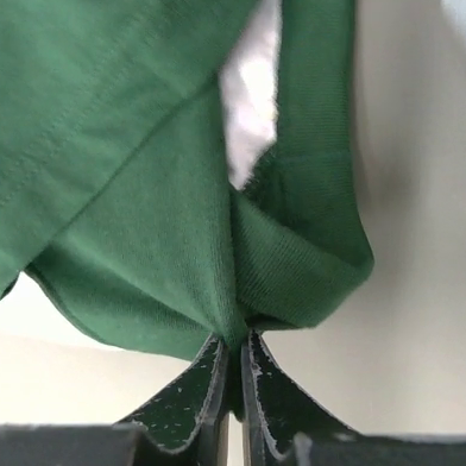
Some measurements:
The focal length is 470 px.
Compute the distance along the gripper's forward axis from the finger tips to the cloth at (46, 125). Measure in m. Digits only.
0.064

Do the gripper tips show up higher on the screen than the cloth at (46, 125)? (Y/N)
N

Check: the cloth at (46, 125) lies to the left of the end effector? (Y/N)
Y

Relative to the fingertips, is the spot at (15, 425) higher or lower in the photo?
lower

